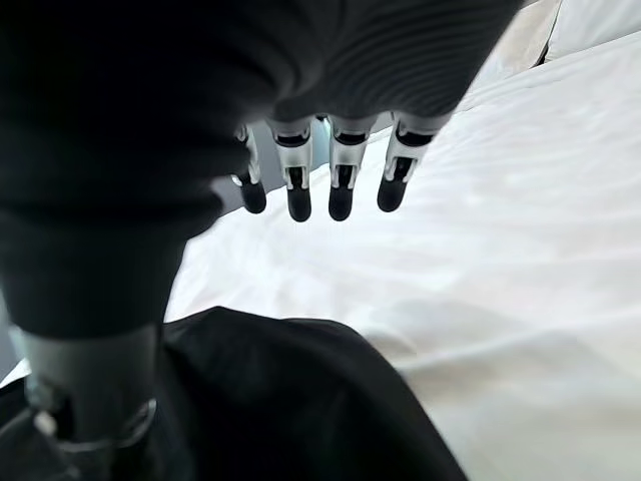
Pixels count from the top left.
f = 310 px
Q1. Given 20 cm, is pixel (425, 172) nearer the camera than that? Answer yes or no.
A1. no

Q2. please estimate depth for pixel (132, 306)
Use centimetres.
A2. around 6.3 cm

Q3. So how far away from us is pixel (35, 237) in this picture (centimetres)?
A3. around 5.1 cm

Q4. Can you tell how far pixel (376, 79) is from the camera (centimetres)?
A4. around 7.5 cm

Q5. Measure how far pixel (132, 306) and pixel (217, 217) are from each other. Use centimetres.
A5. around 2.5 cm

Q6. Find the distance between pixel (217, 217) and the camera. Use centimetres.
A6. around 7.0 cm

